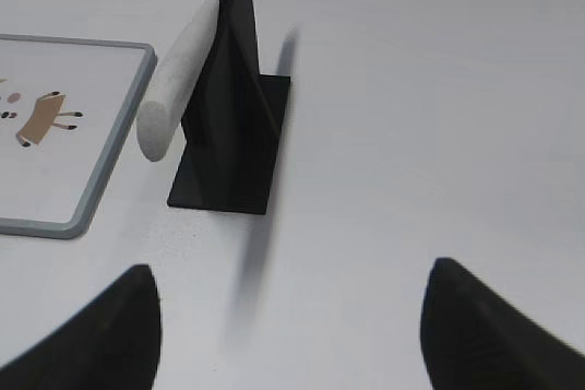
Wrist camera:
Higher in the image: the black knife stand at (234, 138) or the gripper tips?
The black knife stand at (234, 138).
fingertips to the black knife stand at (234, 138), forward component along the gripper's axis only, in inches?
11.4 in.
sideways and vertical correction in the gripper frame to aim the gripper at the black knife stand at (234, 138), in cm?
4.0 cm to the left; 5.7 cm down.
